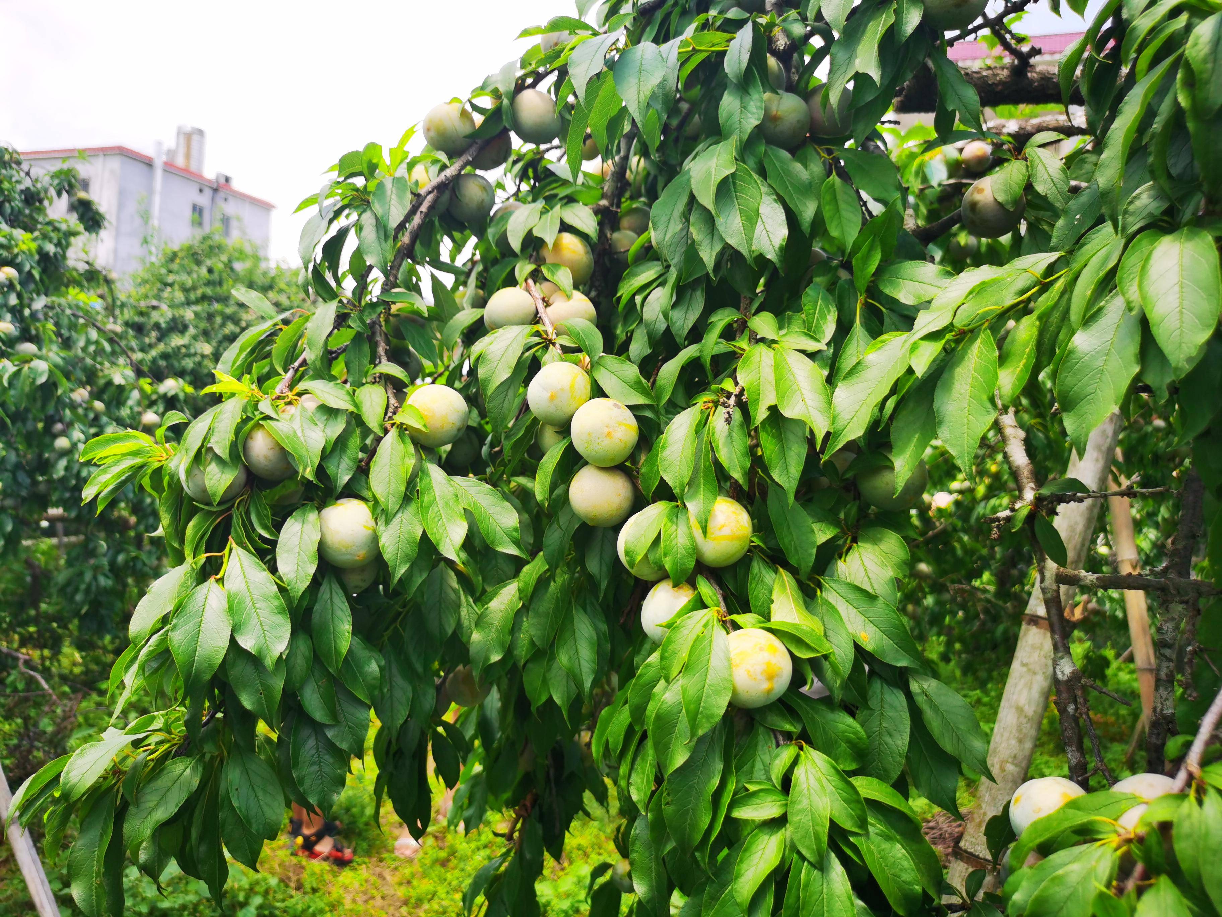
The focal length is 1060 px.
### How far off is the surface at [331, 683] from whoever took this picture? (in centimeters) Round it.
Approx. 87 centimeters.

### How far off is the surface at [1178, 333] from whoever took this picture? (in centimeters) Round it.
Approx. 62 centimeters.

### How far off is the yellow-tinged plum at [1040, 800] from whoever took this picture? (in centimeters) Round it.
Approx. 75 centimeters.

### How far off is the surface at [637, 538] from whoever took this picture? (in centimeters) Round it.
Approx. 81 centimeters.

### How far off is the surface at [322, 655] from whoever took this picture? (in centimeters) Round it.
Approx. 85 centimeters.

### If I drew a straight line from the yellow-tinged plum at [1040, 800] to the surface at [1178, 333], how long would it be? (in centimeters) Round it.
Approx. 34 centimeters.

